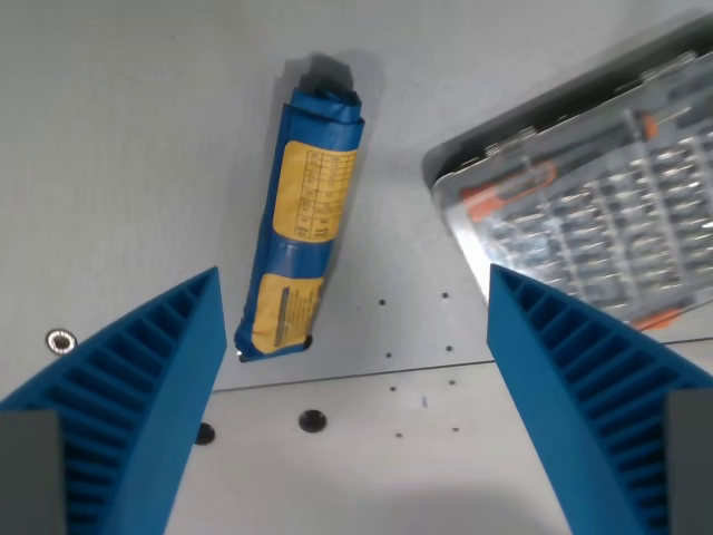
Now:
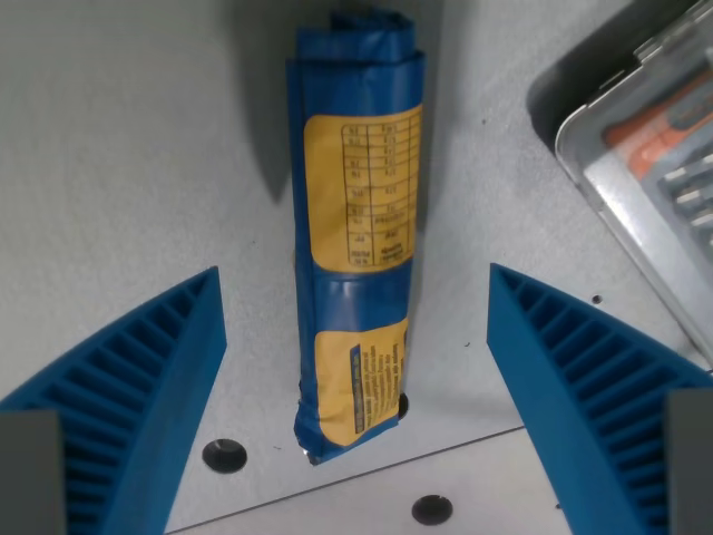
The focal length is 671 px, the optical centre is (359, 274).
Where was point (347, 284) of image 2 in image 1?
[290, 246]
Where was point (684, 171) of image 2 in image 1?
[504, 224]
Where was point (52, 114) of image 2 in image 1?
[129, 99]
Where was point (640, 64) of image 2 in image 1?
[487, 156]
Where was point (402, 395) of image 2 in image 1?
[309, 334]
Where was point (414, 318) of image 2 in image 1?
[328, 281]
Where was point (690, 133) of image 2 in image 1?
[508, 202]
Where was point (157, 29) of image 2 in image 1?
[209, 66]
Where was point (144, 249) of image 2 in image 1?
[163, 197]
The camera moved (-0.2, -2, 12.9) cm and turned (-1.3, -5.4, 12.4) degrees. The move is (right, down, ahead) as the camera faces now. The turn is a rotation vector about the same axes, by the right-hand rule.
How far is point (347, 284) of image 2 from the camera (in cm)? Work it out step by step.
Match in image 1: (290, 246)
Lens distortion: small
With the camera's turn undone = (290, 246) rotated by (1.3, 5.4, -12.4) degrees = (347, 240)
Parallax in y = 240 − 284 = -44 px
Pixels from centre = 240 − 274 = -34 px
Depth = (focal length × move down − pixels from centre × move ahead) / parallax = (671 × (-2) − (-34) × 12.9) / (-44) = (-1342 − (-438.6)) / (-44) = -903.4 / (-44) = 20.5 cm
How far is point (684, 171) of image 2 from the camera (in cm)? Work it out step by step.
Match in image 1: (504, 224)
Lens distortion: small
With the camera's turn undone = (504, 224) rotated by (1.3, 5.4, -12.4) degrees = (555, 170)
Parallax in x = 555 − 684 = -129 px
Pixels from centre = 555 − 359 = 196 px
Depth = (focal length × move right − pixels from centre × move ahead) / parallax = (671 × (-0.2) − 196 × 12.9) / (-129) = (-134.2 − 2528.4) / (-129) = -2662.6 / (-129) = 20.6 cm
